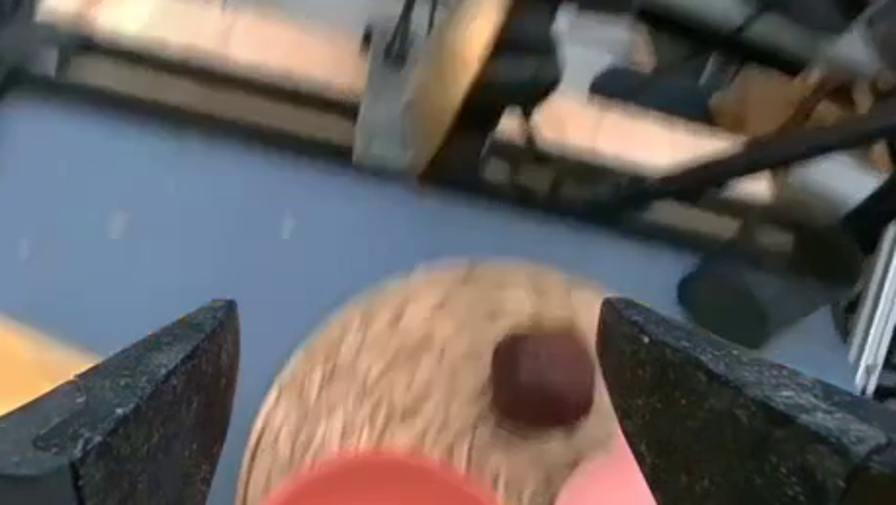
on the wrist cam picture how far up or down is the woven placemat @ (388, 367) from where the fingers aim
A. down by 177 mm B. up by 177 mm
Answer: A
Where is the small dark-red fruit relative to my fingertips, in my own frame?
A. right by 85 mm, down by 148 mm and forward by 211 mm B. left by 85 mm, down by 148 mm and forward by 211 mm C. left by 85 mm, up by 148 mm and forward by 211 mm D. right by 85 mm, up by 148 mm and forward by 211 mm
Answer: A
